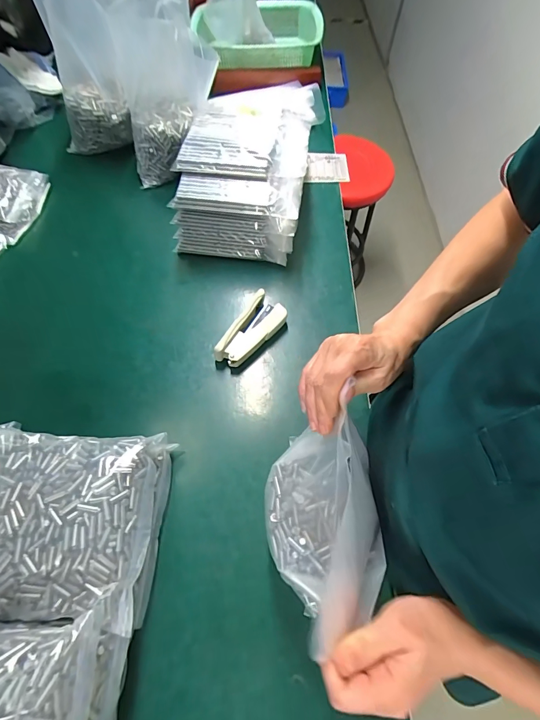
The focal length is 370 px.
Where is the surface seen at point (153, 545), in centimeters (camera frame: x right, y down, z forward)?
(-12.8, 20.3, 40.2)

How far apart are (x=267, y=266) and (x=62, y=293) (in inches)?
12.88

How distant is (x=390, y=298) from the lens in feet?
5.73

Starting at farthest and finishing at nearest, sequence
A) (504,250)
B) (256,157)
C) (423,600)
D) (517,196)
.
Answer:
(256,157), (504,250), (517,196), (423,600)

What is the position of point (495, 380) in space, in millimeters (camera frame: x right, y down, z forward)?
(109, 10, 177)

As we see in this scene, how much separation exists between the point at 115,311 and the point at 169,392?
16.5cm

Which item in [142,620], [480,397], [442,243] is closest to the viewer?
[480,397]

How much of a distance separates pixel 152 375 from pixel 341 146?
106.8 centimetres

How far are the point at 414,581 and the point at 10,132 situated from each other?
40.73 inches

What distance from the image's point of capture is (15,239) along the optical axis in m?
0.63

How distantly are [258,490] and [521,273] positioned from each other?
36.5 cm

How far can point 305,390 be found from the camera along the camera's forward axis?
1.103 ft

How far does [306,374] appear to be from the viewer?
336 millimetres

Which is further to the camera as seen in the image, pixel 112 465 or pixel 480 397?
pixel 112 465

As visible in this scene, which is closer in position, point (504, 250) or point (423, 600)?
point (423, 600)

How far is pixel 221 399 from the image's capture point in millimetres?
503

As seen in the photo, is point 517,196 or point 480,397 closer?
point 480,397

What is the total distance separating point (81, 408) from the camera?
19.17 inches

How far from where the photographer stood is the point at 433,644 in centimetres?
23.5

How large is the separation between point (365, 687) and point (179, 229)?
586mm

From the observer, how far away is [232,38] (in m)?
0.86

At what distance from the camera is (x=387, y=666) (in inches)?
9.19

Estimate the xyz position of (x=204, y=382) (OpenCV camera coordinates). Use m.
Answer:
(-0.092, 0.031, 0.518)
